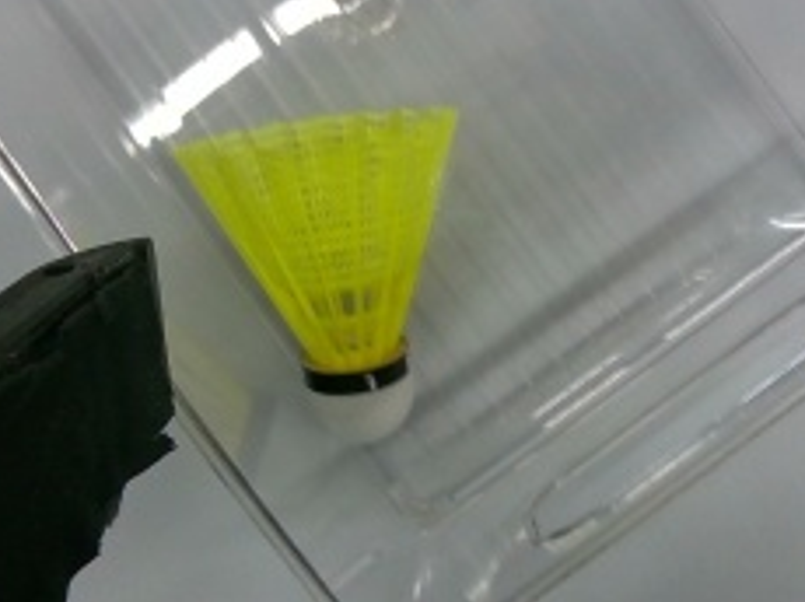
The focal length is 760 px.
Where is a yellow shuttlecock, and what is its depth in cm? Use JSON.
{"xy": [330, 232], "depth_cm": 18.9}
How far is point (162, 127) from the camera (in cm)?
20.9
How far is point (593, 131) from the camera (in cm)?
21.2
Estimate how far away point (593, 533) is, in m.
0.213
